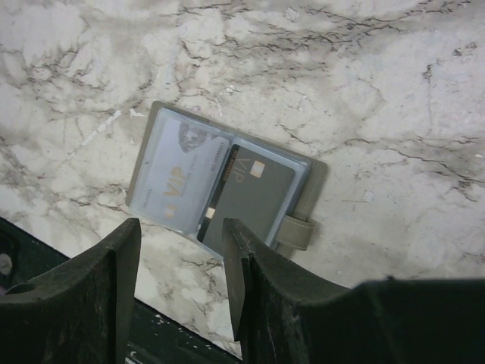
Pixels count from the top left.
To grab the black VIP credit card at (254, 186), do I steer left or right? right
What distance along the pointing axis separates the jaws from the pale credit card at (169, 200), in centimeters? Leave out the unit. 8.6
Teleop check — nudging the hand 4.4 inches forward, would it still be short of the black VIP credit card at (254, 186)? no
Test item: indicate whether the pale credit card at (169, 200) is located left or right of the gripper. left
